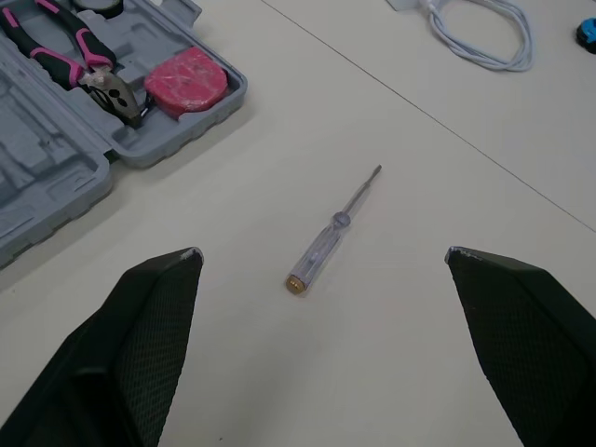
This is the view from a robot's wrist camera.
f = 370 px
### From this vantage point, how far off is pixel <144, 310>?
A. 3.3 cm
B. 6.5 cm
B. 6.5 cm

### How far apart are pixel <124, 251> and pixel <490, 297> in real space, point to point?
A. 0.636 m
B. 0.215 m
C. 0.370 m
B. 0.215 m

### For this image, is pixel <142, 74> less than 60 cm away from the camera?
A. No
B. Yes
B. Yes

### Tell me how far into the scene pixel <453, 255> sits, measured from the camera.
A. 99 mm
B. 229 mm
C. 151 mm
A. 99 mm

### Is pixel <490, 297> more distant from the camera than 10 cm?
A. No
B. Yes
A. No

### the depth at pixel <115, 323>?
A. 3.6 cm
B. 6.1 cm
B. 6.1 cm

